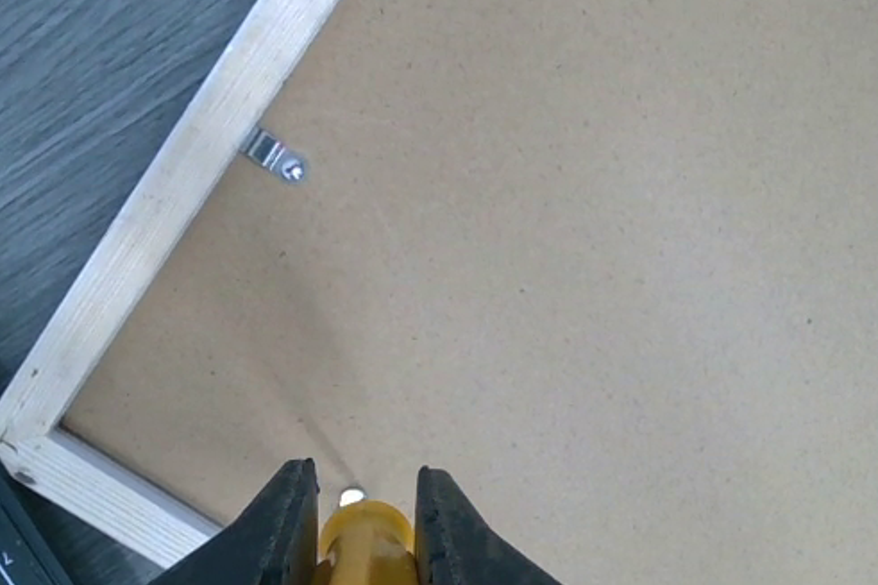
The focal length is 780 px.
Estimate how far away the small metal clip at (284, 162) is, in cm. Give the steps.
Physical size ≈ 1.7 cm
Edges: (249, 138), (303, 176)
Size in the image = sqrt((303 - 249)^2 + (176 - 138)^2) = 66 px
Depth = focal length * physical size / size in the image = 780 * 1.7 / 66 = 20.1 cm
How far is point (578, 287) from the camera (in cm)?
22.0
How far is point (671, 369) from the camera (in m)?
0.23
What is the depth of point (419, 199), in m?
0.21
